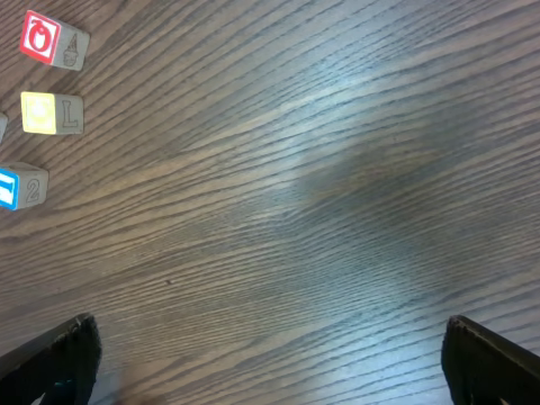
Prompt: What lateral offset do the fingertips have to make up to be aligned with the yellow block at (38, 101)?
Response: Something like 17.2 centimetres to the left.

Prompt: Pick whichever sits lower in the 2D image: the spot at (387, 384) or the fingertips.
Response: The spot at (387, 384) is lower in the 2D image.

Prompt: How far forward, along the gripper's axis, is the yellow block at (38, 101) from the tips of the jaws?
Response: Approx. 20.1 centimetres.

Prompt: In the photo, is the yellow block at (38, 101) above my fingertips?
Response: Yes.

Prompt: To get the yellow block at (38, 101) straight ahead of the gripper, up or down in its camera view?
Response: I'd say up.

